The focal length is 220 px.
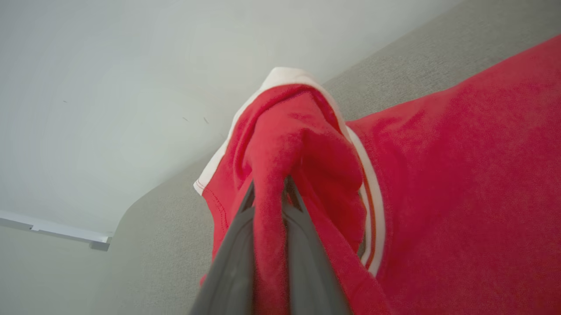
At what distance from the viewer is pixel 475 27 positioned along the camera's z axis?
19.1 centimetres

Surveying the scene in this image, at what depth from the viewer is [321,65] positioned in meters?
0.37

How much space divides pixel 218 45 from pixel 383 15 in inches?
10.22

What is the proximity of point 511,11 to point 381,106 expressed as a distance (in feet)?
0.43

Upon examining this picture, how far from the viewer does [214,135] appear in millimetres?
539

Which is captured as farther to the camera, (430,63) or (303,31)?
(303,31)

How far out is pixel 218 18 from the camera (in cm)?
32.6

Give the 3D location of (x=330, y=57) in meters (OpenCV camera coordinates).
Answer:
(0.084, -0.196, 0.361)

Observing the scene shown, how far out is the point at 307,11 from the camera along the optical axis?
1.019 feet

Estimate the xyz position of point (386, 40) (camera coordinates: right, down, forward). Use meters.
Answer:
(0.162, -0.206, 0.325)

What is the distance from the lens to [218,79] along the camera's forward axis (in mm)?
414

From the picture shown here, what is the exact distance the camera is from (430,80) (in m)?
0.20

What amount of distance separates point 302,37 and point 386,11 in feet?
0.40

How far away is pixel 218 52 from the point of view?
1.219 ft

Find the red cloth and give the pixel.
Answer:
(280, 175)

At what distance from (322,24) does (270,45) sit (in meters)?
0.09
